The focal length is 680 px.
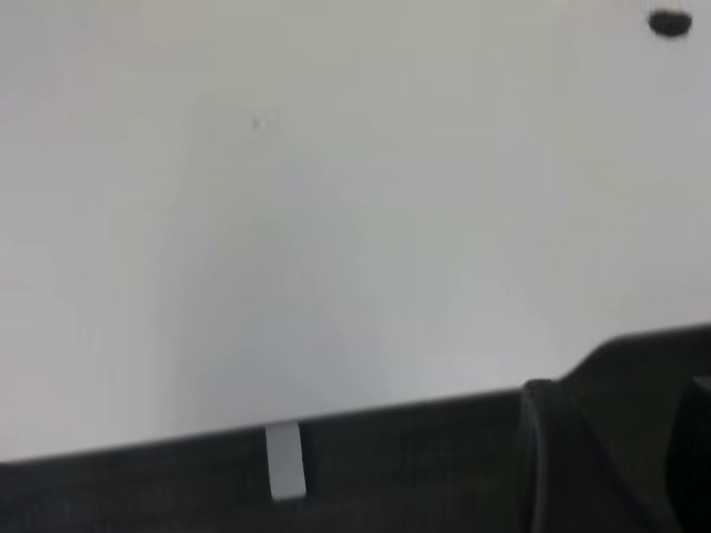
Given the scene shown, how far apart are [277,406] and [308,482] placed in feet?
2.695

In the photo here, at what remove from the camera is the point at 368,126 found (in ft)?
1.751

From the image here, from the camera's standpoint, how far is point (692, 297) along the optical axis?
0.481 meters

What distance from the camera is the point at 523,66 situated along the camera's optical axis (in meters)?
0.549

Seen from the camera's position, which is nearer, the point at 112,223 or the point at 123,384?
the point at 123,384

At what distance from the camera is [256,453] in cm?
124.7

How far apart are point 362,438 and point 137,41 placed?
0.858 meters

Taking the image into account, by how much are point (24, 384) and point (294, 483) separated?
80.6 centimetres

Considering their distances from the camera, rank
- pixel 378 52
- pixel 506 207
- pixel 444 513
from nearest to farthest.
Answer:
pixel 506 207 → pixel 378 52 → pixel 444 513

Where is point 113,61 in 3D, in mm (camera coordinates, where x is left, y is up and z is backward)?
(202, 173, -557)

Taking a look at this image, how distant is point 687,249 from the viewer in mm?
494

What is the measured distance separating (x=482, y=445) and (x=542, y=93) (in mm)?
834

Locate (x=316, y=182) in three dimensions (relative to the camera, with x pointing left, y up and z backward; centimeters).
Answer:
(3.6, 7.0, -51.8)

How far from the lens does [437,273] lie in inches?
19.34

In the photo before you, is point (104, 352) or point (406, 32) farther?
point (406, 32)

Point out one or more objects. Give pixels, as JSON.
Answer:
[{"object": "white strip", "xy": [284, 461]}]

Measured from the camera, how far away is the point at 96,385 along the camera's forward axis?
0.469m

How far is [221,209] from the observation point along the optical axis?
0.512m
